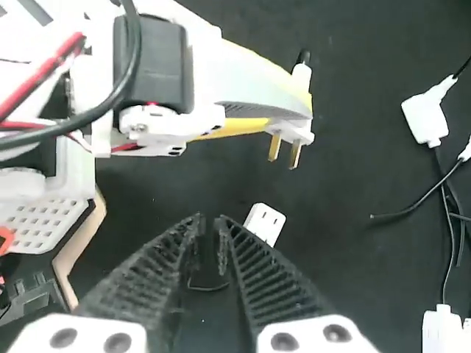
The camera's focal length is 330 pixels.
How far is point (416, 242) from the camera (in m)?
0.334
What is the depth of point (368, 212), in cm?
33.3
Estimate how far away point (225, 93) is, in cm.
13.8
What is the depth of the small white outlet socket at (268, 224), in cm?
31.3
